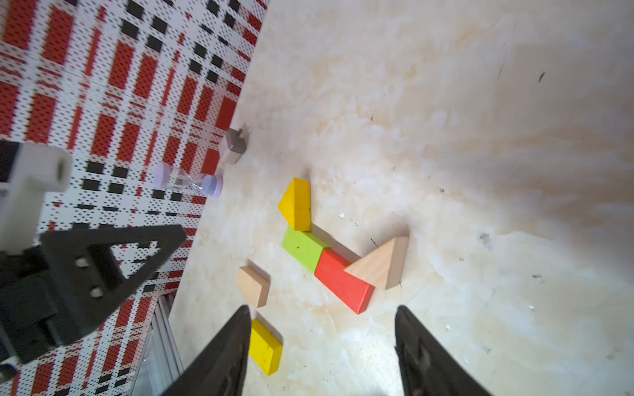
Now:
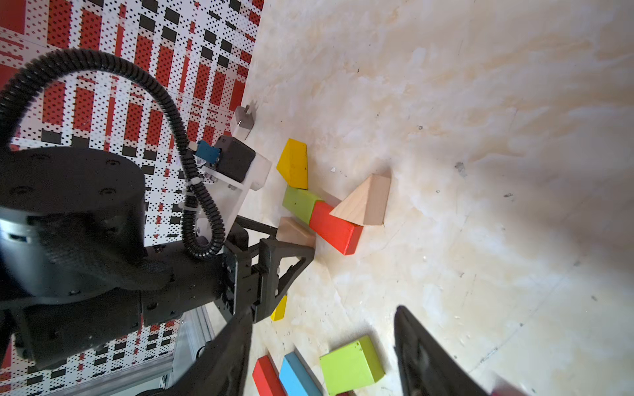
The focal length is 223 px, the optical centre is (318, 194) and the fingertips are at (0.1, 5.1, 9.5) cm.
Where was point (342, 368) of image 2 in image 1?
out of view
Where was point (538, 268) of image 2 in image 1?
[570, 356]
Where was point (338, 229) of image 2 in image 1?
[352, 287]
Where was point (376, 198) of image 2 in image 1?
[397, 260]
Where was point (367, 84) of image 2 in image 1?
[382, 134]
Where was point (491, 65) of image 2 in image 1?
[516, 143]
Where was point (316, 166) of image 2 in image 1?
[321, 208]
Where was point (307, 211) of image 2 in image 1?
[312, 258]
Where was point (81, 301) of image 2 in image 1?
out of view
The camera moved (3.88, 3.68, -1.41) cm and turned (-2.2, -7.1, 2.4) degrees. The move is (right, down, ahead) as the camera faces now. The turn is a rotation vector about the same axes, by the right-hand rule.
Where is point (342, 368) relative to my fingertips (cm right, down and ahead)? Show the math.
Same point in image 1: out of view, so can't triangulate
Estimated depth ≈ 20.2 cm
Right of the camera ≈ 2.1 cm
Down from the camera ≈ 14.7 cm
From the fingertips = (right, down, depth) - fingertips = (2.1, 14.7, 20.2) - (0.1, 5.1, 9.5) = (2.0, 9.6, 10.7) cm
Between the fingers? no
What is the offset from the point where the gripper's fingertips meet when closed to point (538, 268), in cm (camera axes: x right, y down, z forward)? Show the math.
Same point in image 1: (570, 356)
Lens distortion: small
Without the rotation = (570, 356) rotated by (2.2, 7.1, -2.4) degrees = (642, 357)
Parallax in x = 642 - 538 = 104 px
Pixels from centre = 642 - 318 = 324 px
Depth = (focal length * move right - pixels from centre * move ahead) / parallax = (223 * 3.88 - 324 * (-1.41)) / 104 = (865.24 - (-456.84)) / 104 = 1322.08 / 104 = 12.7 cm
Right of the camera ≈ 12.6 cm
Down from the camera ≈ 4.0 cm
From the fingertips = (right, down, depth) - fingertips = (12.6, 4.0, 12.7) - (0.1, 5.1, 9.5) = (12.5, -1.1, 3.2) cm
Between the fingers? no
